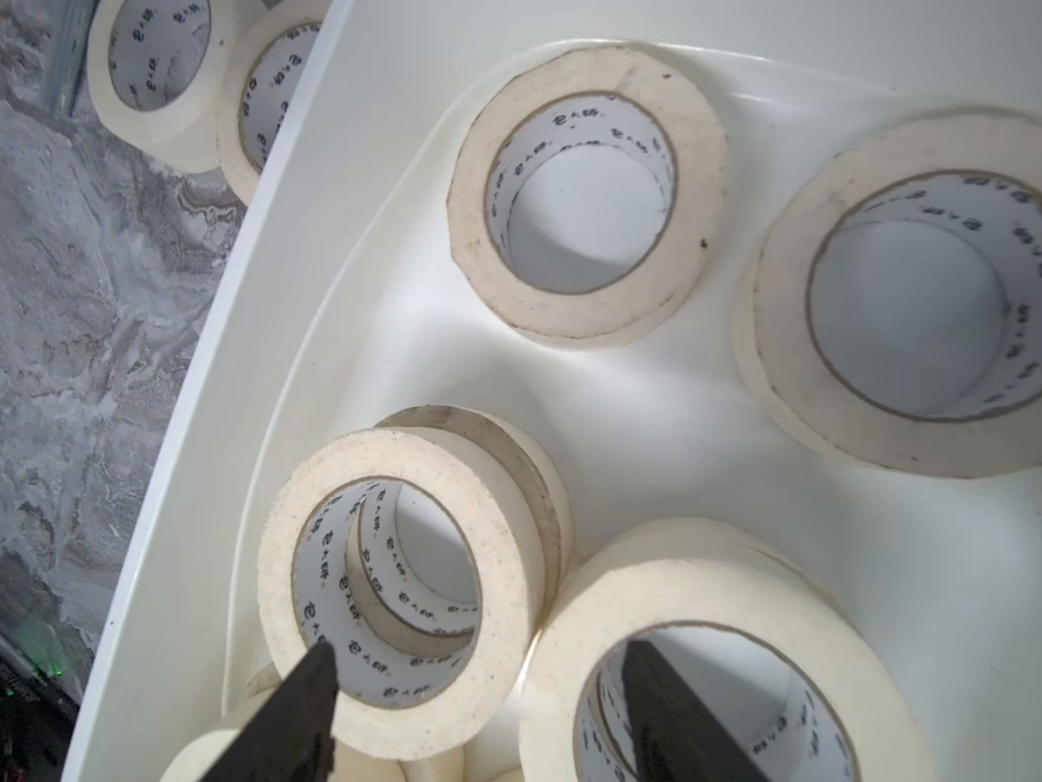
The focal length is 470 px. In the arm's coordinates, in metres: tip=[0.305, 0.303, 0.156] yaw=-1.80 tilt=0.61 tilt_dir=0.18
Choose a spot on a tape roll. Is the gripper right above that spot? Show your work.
Tape roll: pixel (958, 170)
Where the gripper would land: (556, 559)
Gap right in the image ≈ 0.142 m
Gap up in the image ≈ 0.134 m
Image right, in the arm's axes = (cos(yaw), sin(yaw)) = (cos(-1.80), sin(-1.80)) = (-0.227, -0.974)
Image up, in the arm's axes = (-sin(yaw), cos(yaw)) = (0.974, -0.227)
Move = gap right × image right + gap up × image up = 0.142 × (-0.227, -0.974) + 0.134 × (0.974, -0.227) = (0.098, -0.169) m
Target = tip + move = (0.305, 0.303) + (0.098, -0.169) = (0.403, 0.134) m
Distance to move = √(0.098² + (-0.169)²) = 0.195 m
Lined up (within 0.02 m)? 0.195 ≥ 0.02, so no
